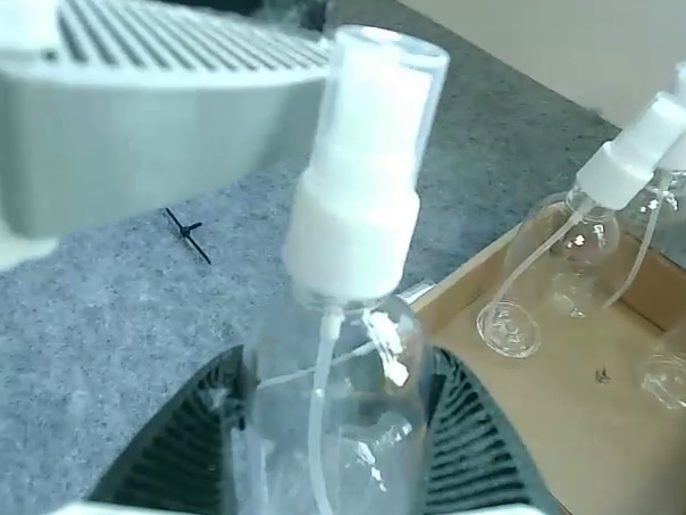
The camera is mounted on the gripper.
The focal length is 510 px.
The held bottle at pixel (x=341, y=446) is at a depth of 0.100 m.
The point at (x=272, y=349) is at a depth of 0.101 m.
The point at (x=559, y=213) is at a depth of 0.221 m.
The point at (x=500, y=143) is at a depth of 0.405 m.
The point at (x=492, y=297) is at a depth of 0.303 m.
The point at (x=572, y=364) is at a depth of 0.277 m.
